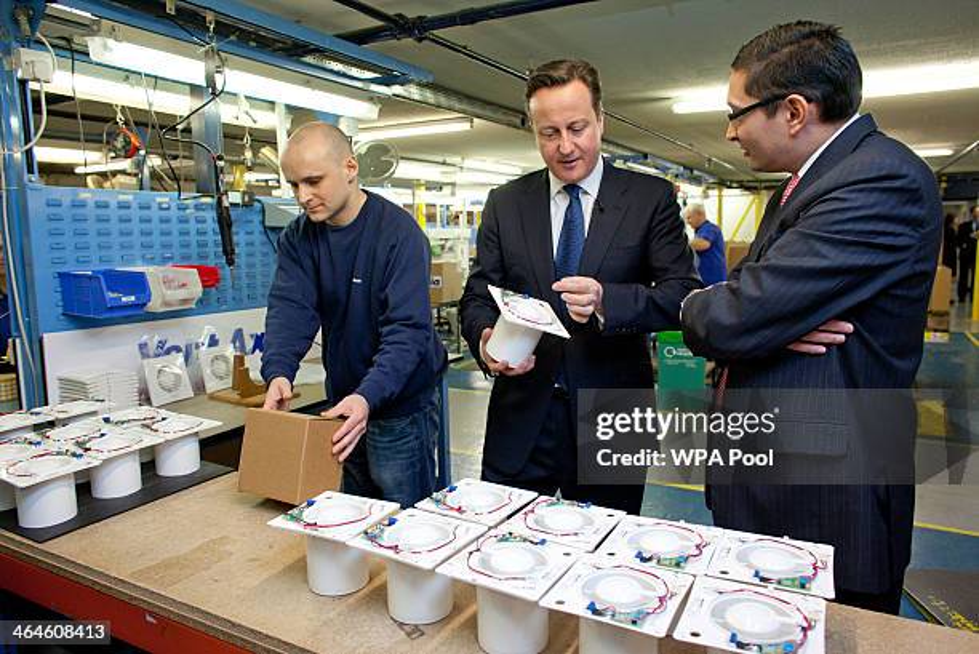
The depth of the blue storage bin near (x=104, y=293) exceeds that of the cardboard box near (x=288, y=456) by 0.69 m.
From where the picture was taken, the black-framed glasses are about 1.33 m away.
From the look of it, the point at (x=773, y=379) is 1.29 m from the camera.
